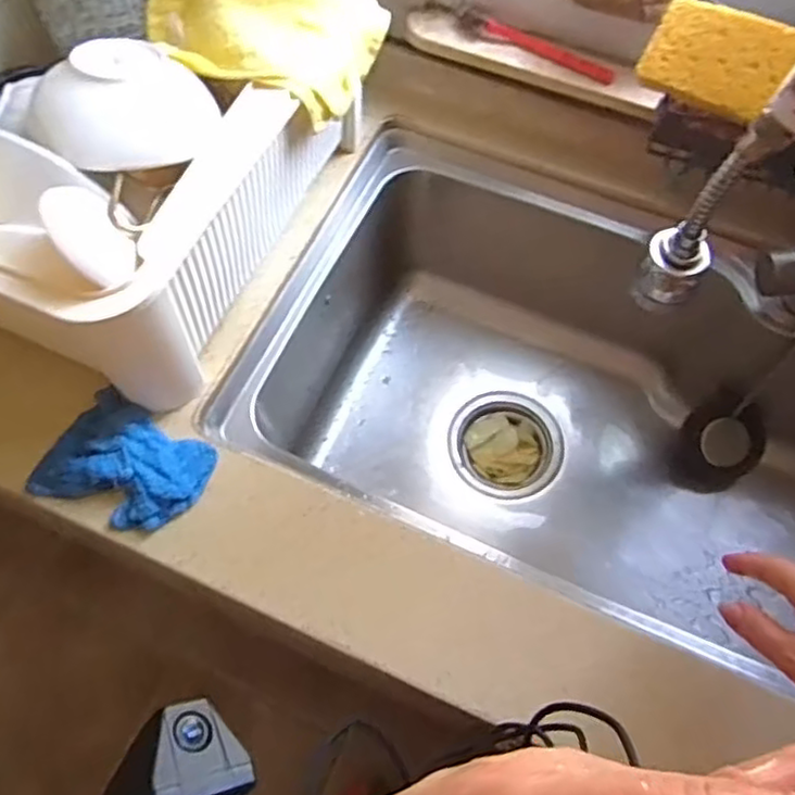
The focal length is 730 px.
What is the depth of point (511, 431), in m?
0.90
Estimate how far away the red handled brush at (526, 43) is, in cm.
74.3
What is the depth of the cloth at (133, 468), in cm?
62.0
